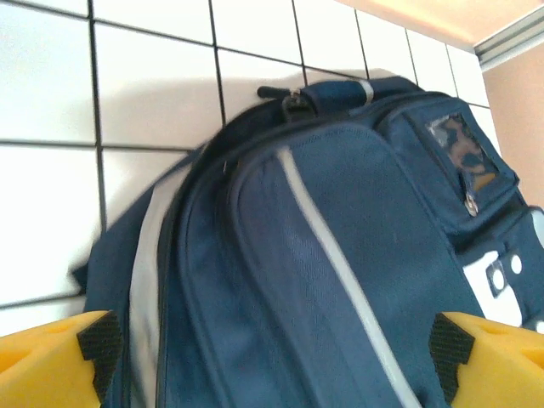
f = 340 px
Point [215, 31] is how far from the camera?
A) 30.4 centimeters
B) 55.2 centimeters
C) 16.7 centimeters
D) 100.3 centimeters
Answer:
A
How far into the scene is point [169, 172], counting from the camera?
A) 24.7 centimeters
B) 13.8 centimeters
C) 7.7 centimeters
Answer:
A
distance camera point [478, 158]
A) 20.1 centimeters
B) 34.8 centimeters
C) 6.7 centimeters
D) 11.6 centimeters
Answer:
B
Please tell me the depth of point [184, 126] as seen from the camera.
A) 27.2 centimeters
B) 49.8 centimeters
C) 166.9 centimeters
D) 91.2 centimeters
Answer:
A
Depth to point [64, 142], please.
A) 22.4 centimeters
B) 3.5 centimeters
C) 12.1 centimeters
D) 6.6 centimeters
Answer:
A
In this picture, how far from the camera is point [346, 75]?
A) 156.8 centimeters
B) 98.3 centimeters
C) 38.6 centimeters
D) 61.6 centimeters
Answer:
C
